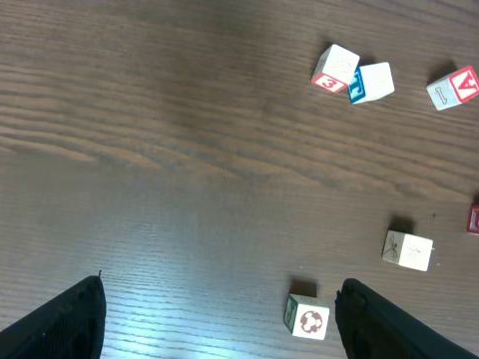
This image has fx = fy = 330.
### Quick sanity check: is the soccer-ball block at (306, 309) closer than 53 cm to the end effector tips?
Yes.

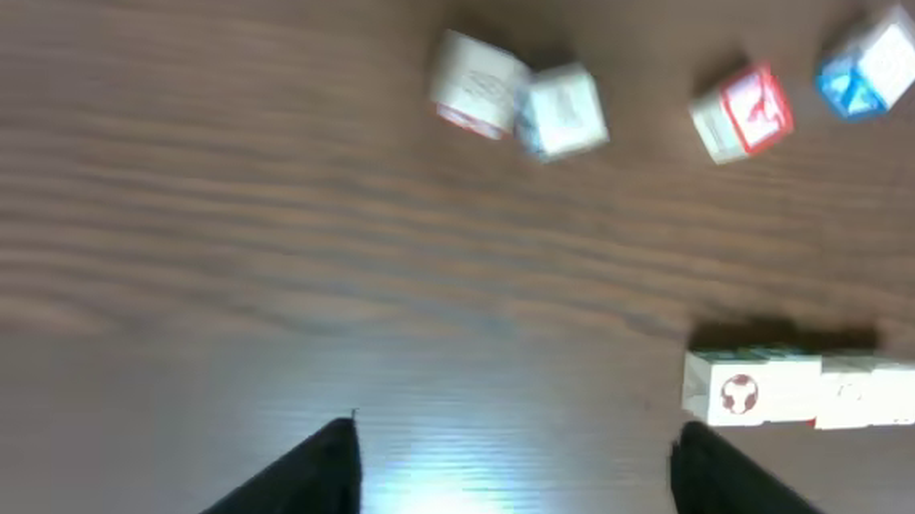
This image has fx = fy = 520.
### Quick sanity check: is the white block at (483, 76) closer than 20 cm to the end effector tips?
Yes.

